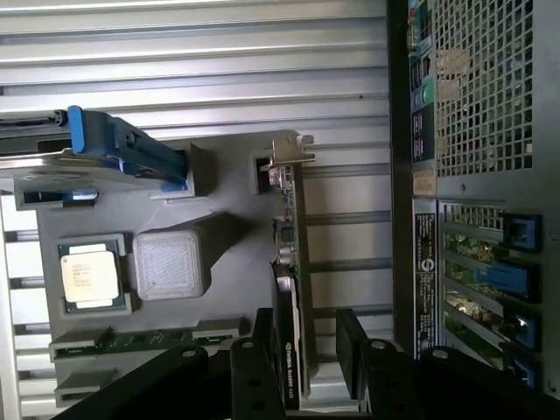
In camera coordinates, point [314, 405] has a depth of 29 cm.
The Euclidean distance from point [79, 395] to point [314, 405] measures 19 cm.
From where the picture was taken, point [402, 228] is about 27 cm away.
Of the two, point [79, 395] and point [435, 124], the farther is point [79, 395].
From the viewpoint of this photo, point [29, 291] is 29 cm away.
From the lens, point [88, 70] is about 28 cm away.
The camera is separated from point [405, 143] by 26 cm.
